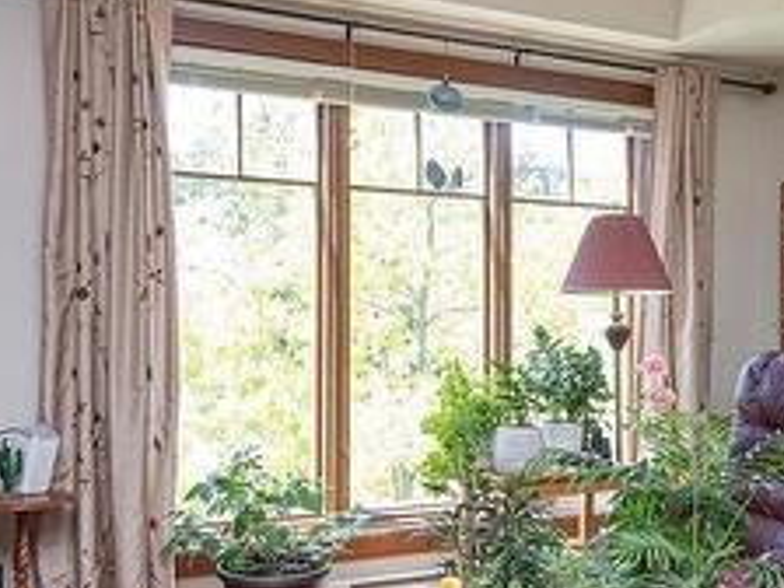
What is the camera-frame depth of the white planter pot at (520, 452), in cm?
337.5
